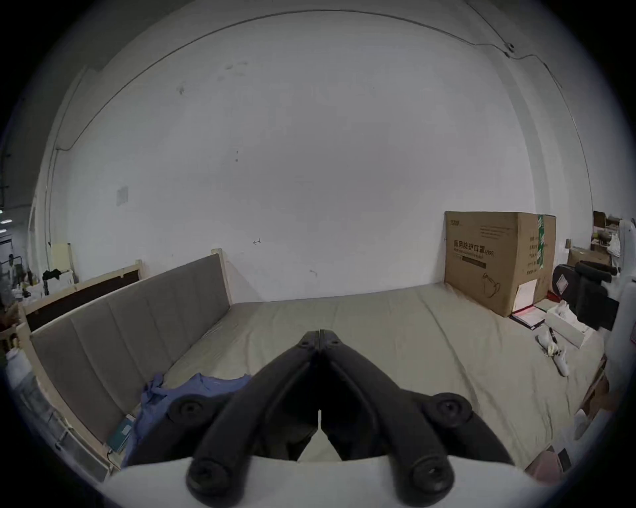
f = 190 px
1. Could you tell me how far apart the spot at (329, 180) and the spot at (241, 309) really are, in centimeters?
about 93.7 centimeters
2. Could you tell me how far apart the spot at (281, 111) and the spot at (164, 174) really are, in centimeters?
about 98.8 centimeters
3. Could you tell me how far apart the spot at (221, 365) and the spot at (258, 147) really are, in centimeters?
about 117.2 centimeters
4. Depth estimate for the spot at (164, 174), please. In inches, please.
about 40.9 inches
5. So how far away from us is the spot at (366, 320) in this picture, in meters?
about 0.823 meters
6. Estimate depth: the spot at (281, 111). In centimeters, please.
about 96.0 centimeters
